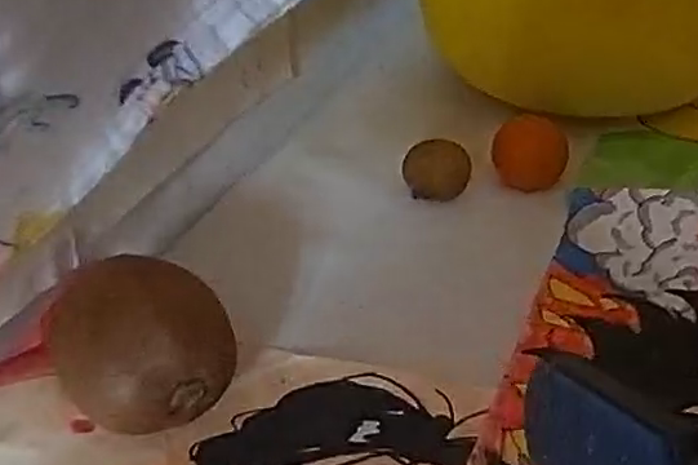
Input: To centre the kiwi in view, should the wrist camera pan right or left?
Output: left
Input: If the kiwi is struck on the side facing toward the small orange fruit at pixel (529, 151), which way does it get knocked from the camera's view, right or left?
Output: left
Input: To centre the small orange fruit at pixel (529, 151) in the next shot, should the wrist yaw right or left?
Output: right
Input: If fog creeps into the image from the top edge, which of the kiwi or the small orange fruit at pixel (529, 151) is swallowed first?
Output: the small orange fruit
